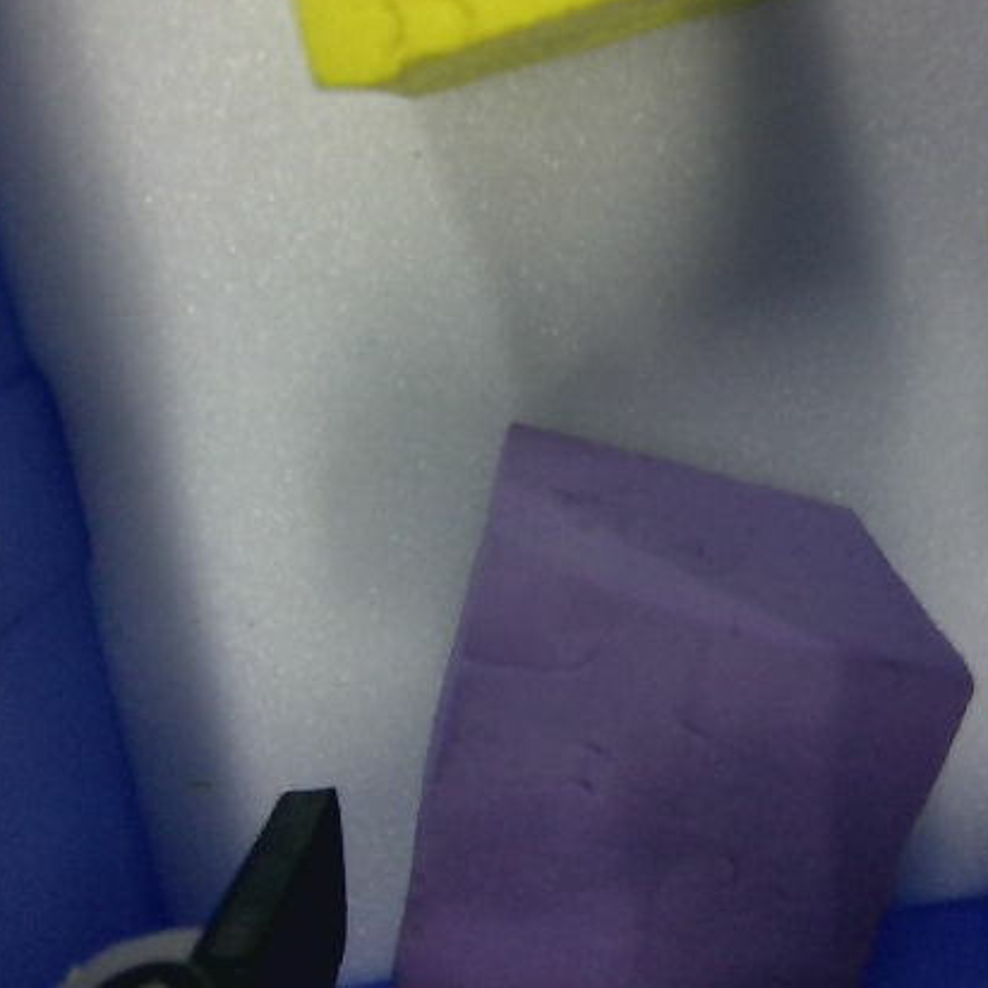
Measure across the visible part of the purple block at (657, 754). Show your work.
Actual size: about 6.0 cm
Endpoints: (442, 701), (914, 819)
Apparent size = sqrt((914 - 442)^2 + (819 - 701)^2) = 487 px
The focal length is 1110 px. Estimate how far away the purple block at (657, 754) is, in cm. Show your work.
Distance = focal length * actual size / apparent size = 1110 * 6.0 / 487 = 13.7 cm
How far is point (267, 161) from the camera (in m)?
0.17
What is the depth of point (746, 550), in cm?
15.5
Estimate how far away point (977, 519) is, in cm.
18.8
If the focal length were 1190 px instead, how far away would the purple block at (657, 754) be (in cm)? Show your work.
Distance = focal length * actual size / apparent size = 1190 * 6.0 / 487 = 14.7 cm
